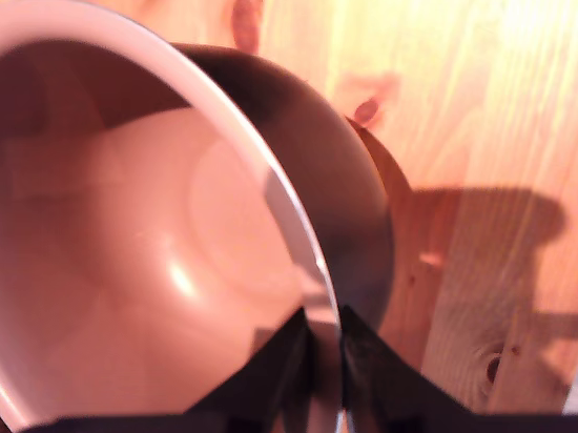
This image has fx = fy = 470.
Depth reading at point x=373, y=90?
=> about 0.291 m
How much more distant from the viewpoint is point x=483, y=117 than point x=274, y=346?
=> about 0.162 m
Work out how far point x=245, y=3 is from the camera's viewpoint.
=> about 0.313 m
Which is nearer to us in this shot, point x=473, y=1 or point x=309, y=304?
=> point x=309, y=304
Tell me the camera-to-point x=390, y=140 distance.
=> about 0.294 m
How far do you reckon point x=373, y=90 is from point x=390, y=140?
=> about 0.032 m
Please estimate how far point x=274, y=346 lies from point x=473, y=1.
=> about 0.234 m
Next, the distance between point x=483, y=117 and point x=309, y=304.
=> about 0.202 m
